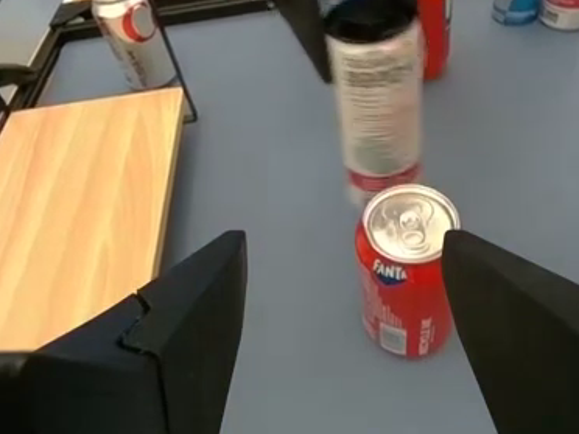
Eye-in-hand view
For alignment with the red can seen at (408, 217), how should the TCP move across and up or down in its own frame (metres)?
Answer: Move 0.053m to the right and 0.071m down.
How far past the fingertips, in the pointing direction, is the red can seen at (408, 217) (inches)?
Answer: Approx. 6.5in.
